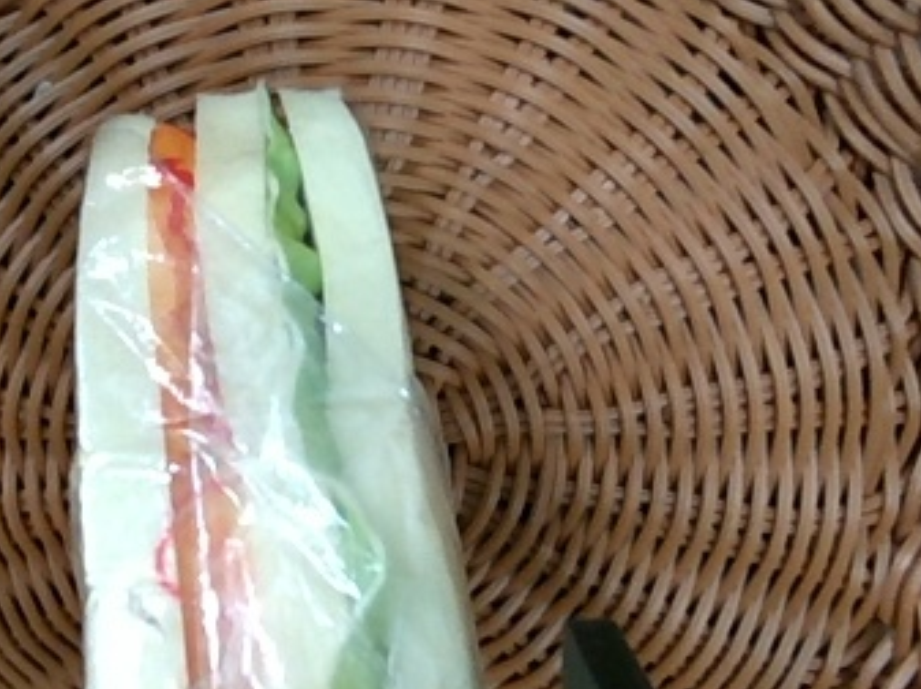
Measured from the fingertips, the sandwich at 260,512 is 1 in away.
